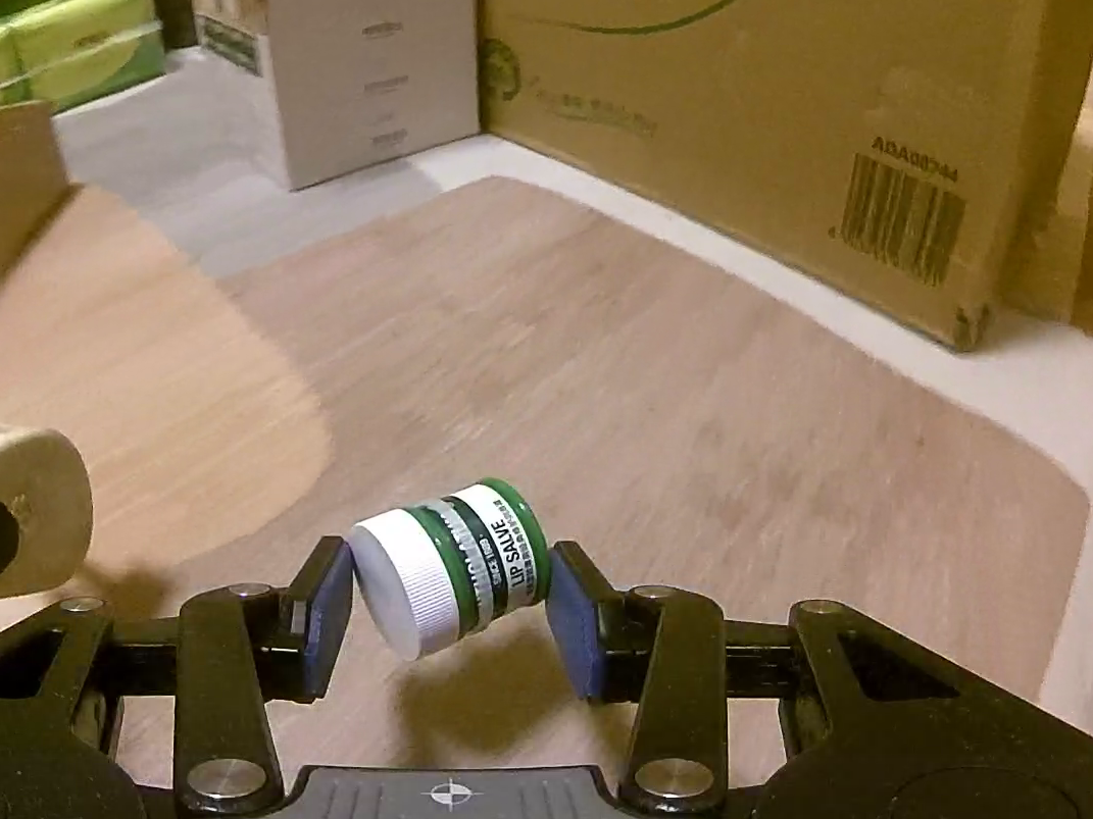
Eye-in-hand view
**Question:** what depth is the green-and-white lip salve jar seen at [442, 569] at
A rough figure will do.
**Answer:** 0.13 metres, roughly.

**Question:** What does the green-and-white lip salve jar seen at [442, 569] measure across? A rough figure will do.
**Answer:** Best guess: 0.03 metres.

